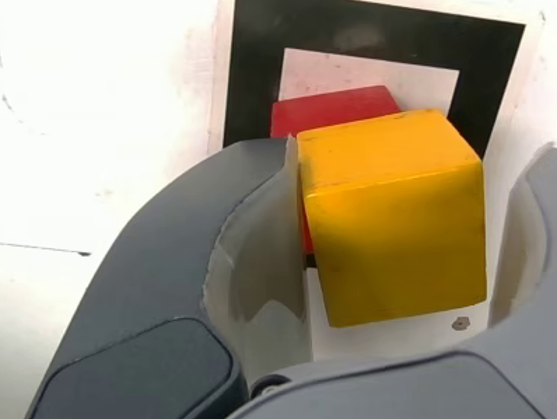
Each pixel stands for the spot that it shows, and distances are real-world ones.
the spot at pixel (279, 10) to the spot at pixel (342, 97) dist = 4 centimeters.
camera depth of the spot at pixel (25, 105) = 19 centimeters.
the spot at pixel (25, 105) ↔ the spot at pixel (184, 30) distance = 6 centimeters.
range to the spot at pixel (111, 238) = 22 centimeters.
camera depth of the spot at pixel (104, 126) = 20 centimeters.
